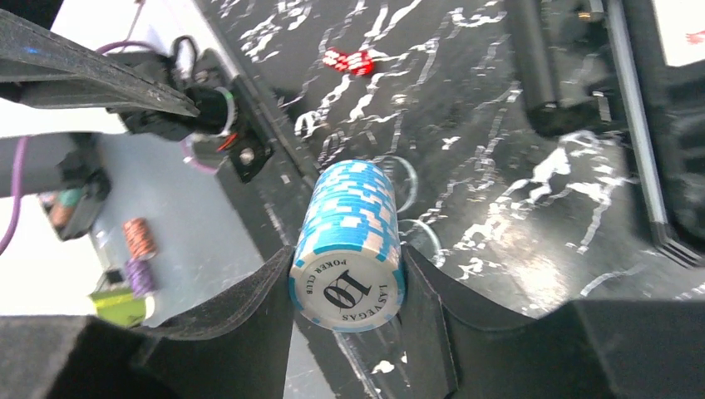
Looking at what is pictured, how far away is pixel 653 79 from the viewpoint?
8.13 inches

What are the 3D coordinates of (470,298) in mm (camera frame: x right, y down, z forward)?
(28, 23, 86)

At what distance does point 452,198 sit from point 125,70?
0.262 meters

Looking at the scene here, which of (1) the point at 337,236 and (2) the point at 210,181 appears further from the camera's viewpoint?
(2) the point at 210,181

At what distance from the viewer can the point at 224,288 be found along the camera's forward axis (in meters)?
0.522

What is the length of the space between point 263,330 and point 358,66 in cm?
31.7

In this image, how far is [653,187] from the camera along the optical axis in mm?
203

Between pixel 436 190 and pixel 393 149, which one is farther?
pixel 393 149

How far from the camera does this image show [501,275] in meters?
0.302

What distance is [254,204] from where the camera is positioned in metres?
0.477

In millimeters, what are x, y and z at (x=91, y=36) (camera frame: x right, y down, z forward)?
(-455, -290, 621)

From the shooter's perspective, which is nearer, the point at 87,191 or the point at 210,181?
the point at 210,181

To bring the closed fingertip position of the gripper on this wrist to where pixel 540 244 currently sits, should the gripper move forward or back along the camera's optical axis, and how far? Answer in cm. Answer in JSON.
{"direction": "forward", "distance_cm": 13.5}

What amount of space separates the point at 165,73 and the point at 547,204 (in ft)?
1.290

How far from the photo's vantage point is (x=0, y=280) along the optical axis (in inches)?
30.67

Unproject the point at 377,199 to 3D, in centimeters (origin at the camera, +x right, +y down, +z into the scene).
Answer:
(1.0, -0.2, 14.5)

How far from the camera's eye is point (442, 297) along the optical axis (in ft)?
0.285

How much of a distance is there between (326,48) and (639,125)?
297mm

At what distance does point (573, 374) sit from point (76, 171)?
835 mm

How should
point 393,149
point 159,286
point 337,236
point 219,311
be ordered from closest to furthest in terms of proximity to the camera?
point 219,311 < point 337,236 < point 393,149 < point 159,286

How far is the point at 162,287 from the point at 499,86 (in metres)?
0.614

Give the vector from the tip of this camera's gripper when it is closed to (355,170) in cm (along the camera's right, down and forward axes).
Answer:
(0.3, -3.3, 1.0)

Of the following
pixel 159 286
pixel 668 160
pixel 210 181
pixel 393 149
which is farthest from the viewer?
pixel 159 286

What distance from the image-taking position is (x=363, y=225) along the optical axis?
12.3 cm

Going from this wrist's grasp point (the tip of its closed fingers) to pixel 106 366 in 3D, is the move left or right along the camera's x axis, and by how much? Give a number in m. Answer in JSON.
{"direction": "left", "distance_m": 0.024}

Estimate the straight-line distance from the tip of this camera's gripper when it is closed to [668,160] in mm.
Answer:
195

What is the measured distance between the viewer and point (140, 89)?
5.23 inches
